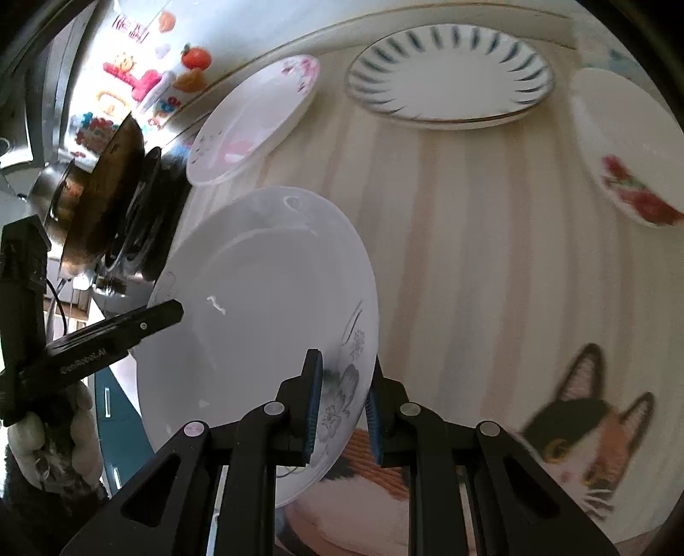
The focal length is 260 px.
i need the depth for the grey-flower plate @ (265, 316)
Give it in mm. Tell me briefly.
The range from the camera to the grey-flower plate @ (265, 316) is 153 mm.
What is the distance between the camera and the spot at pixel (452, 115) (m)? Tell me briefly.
The distance from the camera to the spot at pixel (452, 115) is 0.154 m.
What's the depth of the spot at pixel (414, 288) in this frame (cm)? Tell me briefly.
The spot at pixel (414, 288) lies at roughly 14.9 cm from the camera.
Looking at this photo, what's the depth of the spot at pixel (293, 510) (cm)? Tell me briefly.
The spot at pixel (293, 510) appears at a camera distance of 14.7 cm.
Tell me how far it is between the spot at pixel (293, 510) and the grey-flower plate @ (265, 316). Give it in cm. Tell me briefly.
Straight-line distance, the spot at pixel (293, 510) to the grey-flower plate @ (265, 316): 15.2 cm.
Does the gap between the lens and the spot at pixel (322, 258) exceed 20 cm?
no
